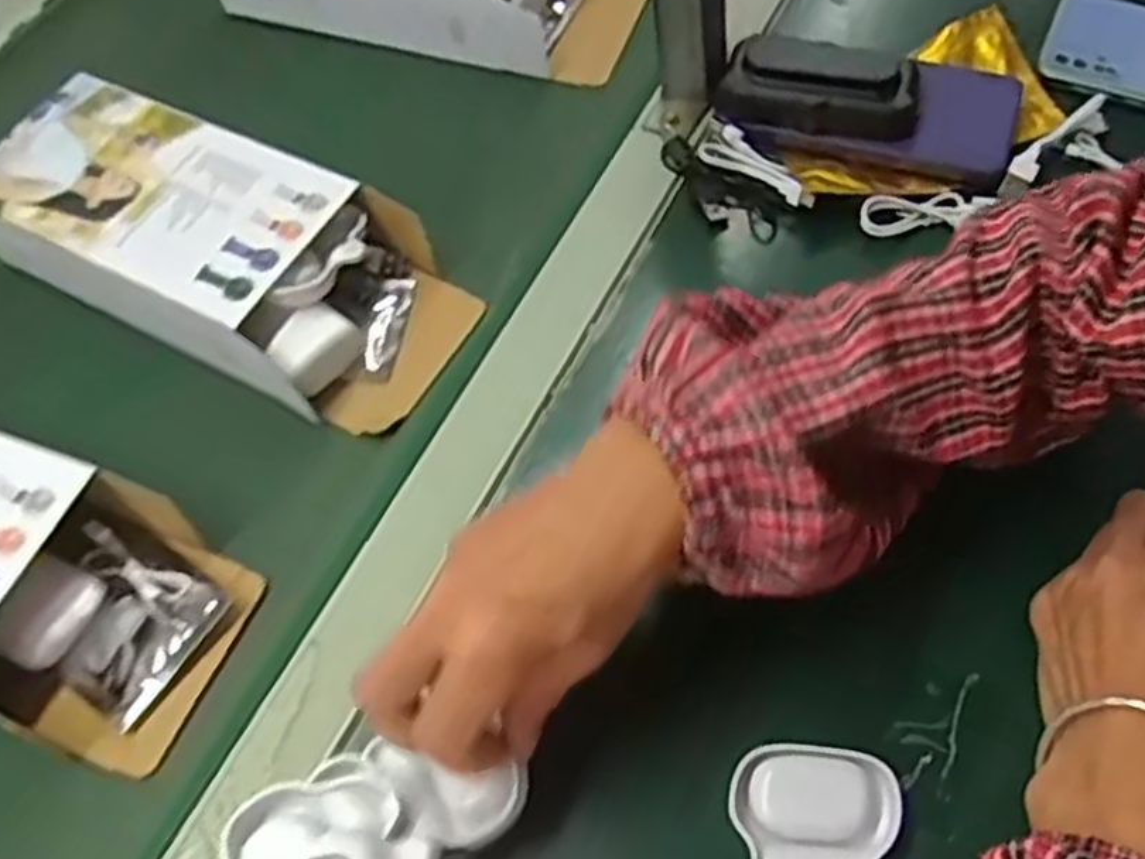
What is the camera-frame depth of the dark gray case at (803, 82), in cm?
53.7
